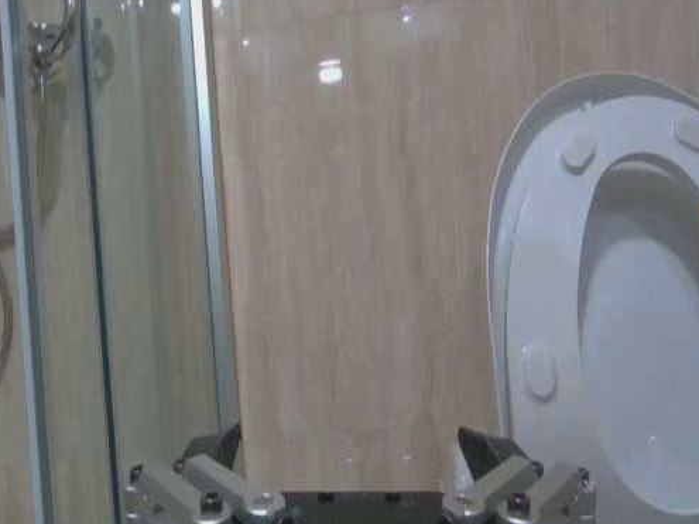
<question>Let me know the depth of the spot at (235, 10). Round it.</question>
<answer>36 in</answer>
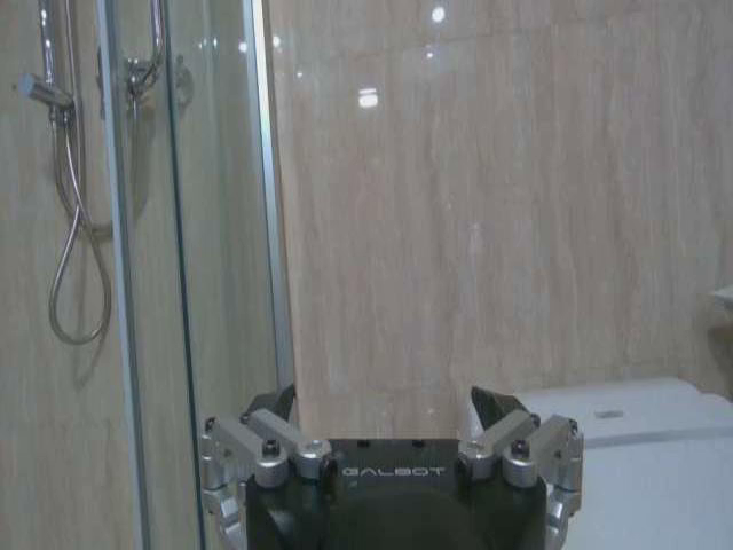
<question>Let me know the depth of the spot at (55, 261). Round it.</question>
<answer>37 in</answer>
